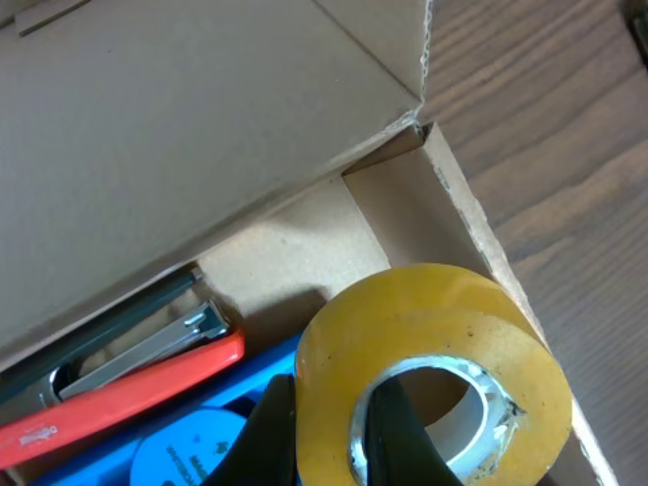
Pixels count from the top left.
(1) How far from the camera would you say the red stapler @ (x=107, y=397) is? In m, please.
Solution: 0.160 m.
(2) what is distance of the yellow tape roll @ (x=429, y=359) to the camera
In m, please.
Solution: 0.075 m.
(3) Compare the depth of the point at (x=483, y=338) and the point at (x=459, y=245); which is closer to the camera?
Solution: The point at (x=483, y=338).
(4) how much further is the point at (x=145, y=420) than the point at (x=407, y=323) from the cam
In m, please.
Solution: 0.096 m.
